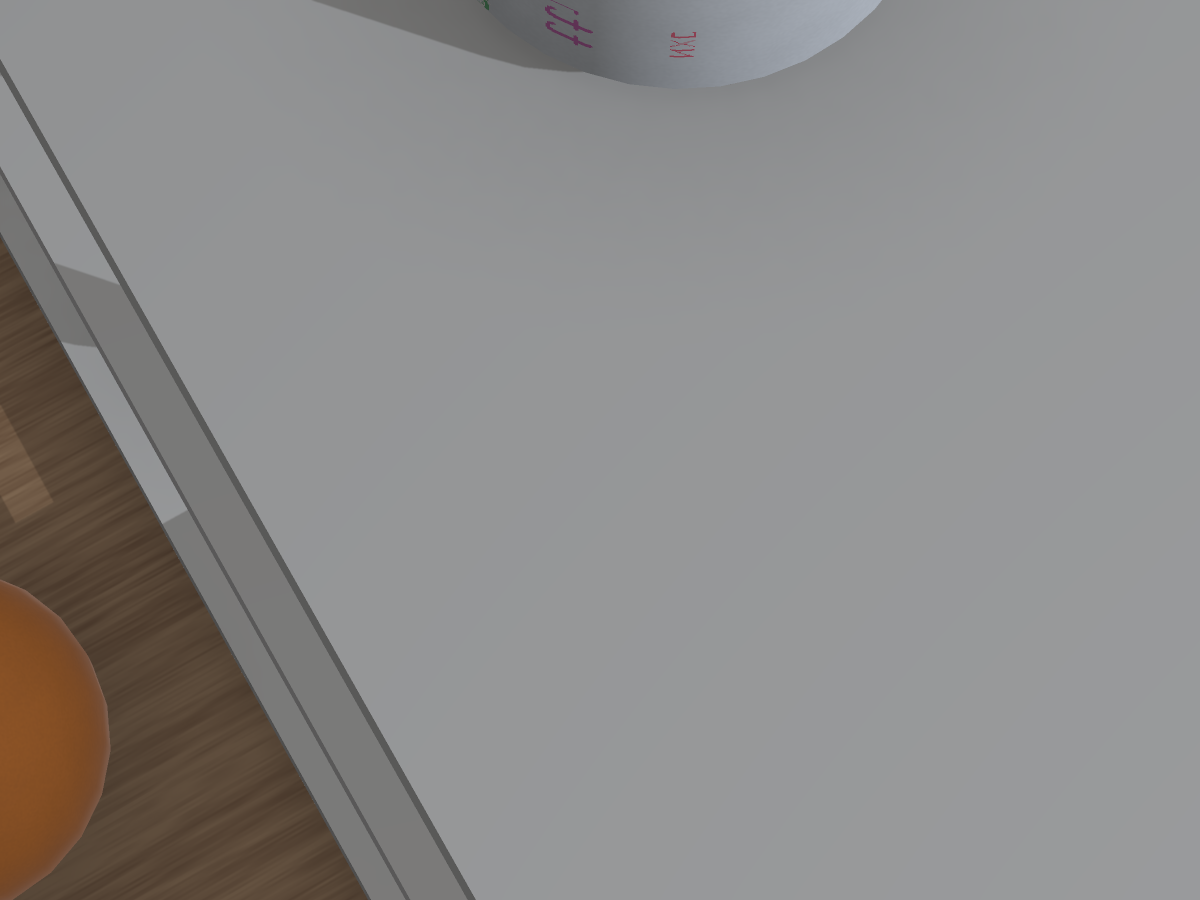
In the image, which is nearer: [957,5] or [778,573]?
[778,573]

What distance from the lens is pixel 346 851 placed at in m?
0.746

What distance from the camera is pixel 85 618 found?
778mm

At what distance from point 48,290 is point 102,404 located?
0.034 meters

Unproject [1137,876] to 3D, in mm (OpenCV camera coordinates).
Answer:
(76, 60, 446)

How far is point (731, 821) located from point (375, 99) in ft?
0.405

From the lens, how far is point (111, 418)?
779 millimetres

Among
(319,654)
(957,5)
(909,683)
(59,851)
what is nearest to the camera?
(909,683)

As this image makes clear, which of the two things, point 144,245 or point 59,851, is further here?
point 59,851

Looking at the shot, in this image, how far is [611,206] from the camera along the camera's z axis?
47.8 centimetres

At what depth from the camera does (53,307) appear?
0.788 metres

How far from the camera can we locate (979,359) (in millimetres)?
471

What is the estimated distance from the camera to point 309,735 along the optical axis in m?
0.754

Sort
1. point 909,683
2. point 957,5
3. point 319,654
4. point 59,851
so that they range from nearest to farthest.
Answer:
point 909,683
point 957,5
point 319,654
point 59,851

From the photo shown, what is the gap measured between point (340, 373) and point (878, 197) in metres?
0.086

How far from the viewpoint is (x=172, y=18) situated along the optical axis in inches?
19.16

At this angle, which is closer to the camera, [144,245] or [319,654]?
[144,245]

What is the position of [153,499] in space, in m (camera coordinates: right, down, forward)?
(-0.109, 0.012, 0.773)

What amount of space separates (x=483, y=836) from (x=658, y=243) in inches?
3.70

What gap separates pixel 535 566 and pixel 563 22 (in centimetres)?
8.0

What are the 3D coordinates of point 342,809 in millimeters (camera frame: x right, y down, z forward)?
(-61, 85, 749)

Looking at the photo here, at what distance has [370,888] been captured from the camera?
29.25 inches

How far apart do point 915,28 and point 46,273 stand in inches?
14.04
